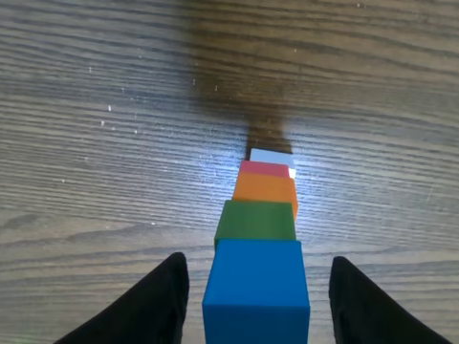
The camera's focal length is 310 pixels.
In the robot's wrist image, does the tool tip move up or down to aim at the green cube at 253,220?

It's up.

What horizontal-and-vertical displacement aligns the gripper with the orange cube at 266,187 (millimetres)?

Roughly 2mm right and 7mm up.

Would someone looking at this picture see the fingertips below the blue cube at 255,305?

No.

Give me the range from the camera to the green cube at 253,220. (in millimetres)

That's 106mm.

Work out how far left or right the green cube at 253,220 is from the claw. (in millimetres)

2mm left, roughly.

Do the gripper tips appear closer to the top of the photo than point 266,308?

Yes.

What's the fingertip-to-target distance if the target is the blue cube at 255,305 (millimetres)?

About 28mm straight-line.

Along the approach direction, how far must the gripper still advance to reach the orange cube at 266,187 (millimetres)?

Close to 40mm.

